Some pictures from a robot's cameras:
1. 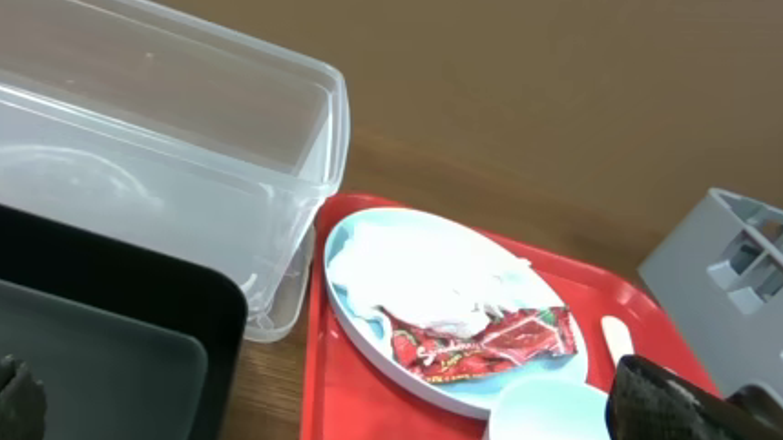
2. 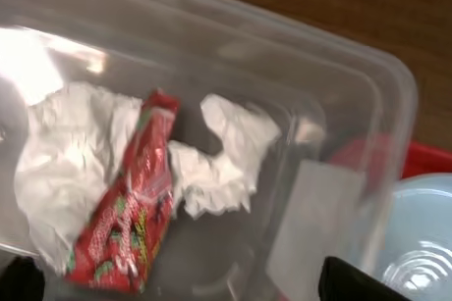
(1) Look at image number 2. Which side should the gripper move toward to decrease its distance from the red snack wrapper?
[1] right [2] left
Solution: [2] left
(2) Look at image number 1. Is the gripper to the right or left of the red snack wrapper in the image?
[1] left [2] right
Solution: [1] left
